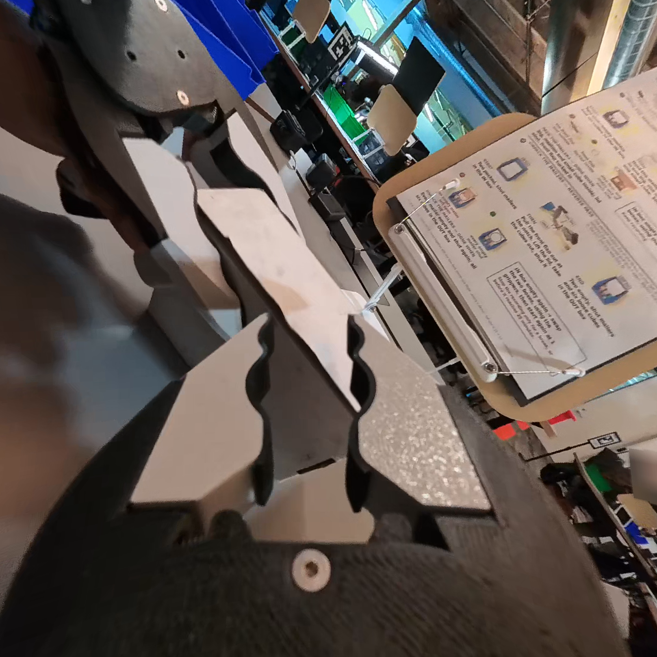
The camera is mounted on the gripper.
Operator: From the camera's point of view, is the spot at pixel (x=297, y=80) or the spot at pixel (x=590, y=328) farther away?
Robot: the spot at pixel (x=297, y=80)
Operator: Of the spot at pixel (x=7, y=182) and the spot at pixel (x=418, y=143), which lies nearer to the camera?
Robot: the spot at pixel (x=7, y=182)
Operator: I'd like the distance from the camera to the spot at pixel (x=570, y=59). A rough figure will do. Write numbers in words.
Robot: three hundred fifty-seven centimetres
Operator: farther from camera: the spot at pixel (x=567, y=232) or the spot at pixel (x=545, y=475)?
Robot: the spot at pixel (x=545, y=475)
Operator: Say how far the spot at pixel (x=570, y=59) is from the spot at pixel (x=418, y=143). A rough figure will do. Write numbers in words.
Robot: two hundred twenty centimetres
Operator: Compute the norm of the vector from the spot at pixel (x=567, y=232) to the spot at pixel (x=7, y=182). A rough figure will do. Write numbers in words.
Robot: fifty-one centimetres
